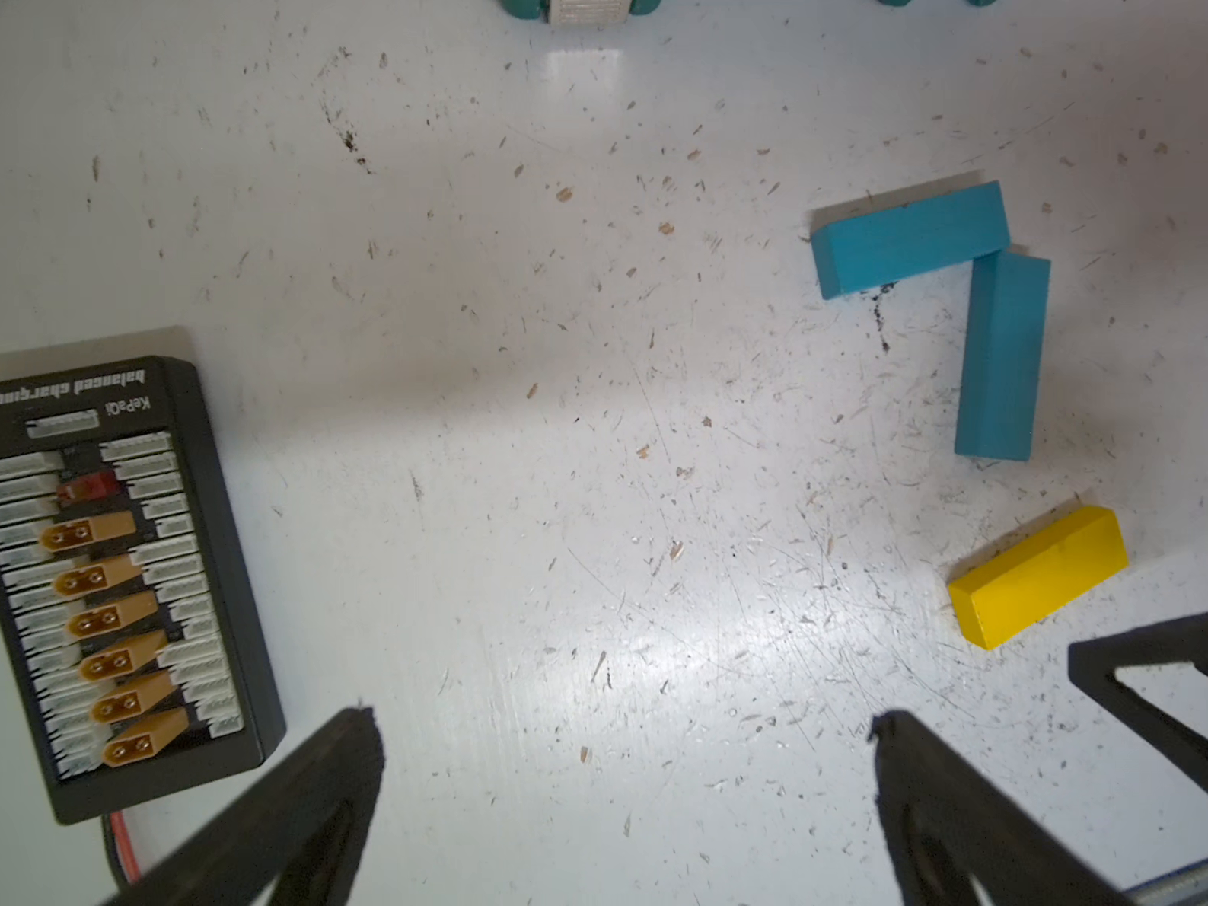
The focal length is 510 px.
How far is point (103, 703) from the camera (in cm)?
17.0
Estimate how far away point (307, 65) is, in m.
0.196
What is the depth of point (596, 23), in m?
0.207
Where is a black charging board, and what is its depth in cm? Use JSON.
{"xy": [95, 579], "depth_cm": 16.9}
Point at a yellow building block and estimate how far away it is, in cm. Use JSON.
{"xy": [1034, 575], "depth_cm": 25.2}
